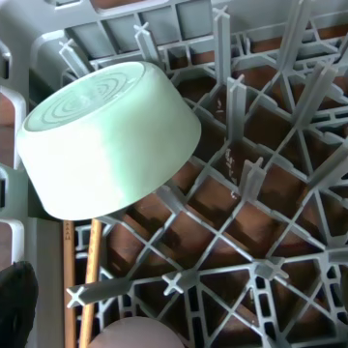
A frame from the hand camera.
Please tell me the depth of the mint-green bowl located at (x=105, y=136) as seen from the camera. Around 16.2 cm
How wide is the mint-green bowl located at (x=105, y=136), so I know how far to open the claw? Around 10.1 cm
